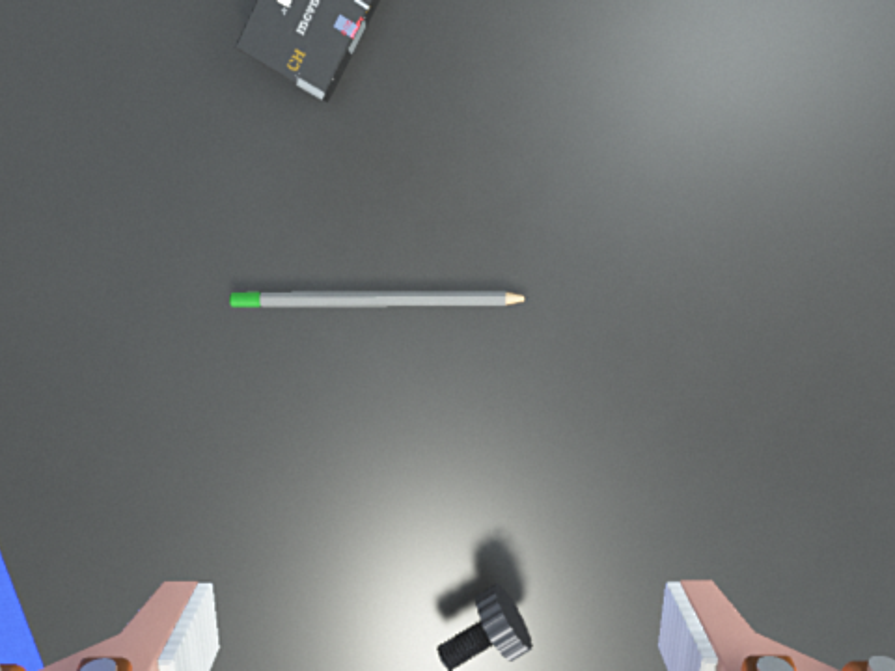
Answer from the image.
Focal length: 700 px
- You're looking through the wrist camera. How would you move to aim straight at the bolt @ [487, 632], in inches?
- Needs 0.9 inches right and 7.1 inches down to point at the bolt @ [487, 632].
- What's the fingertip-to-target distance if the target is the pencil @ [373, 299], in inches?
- I'd put it at 9.4 inches.
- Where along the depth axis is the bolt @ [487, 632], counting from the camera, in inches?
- Around 14.5 inches.
